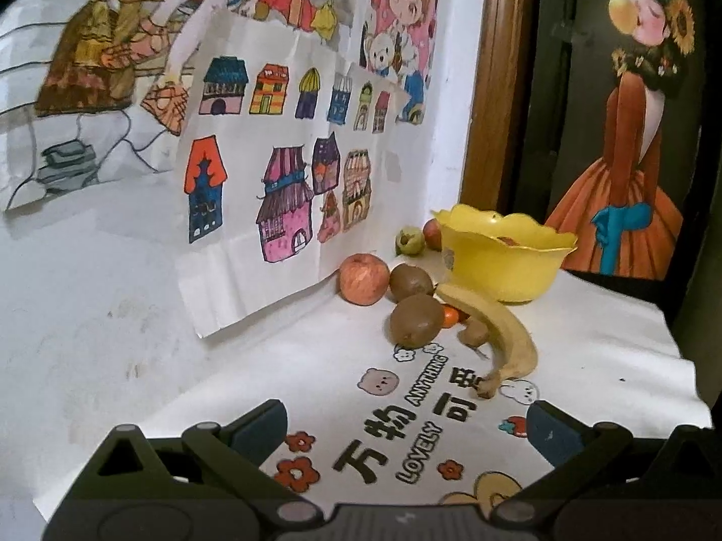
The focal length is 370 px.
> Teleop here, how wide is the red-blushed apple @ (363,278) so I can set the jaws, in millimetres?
63 millimetres
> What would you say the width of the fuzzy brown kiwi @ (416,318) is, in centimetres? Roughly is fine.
5 centimetres
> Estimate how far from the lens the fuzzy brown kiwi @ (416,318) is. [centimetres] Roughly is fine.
38 centimetres
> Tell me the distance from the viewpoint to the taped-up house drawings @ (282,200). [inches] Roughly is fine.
13 inches
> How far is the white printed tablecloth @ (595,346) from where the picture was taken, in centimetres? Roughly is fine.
44 centimetres
